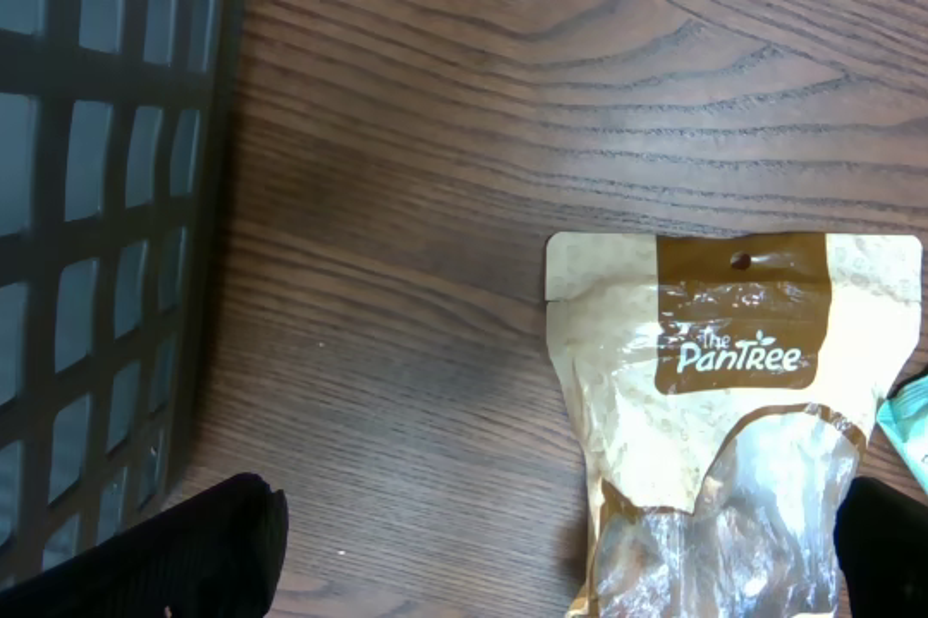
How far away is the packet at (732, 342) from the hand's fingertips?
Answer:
14 centimeters.
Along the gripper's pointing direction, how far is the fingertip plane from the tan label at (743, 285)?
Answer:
13 centimeters.
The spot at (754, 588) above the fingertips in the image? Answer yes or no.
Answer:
No.
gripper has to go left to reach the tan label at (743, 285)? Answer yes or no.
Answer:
No.
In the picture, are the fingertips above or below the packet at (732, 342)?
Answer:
Below.
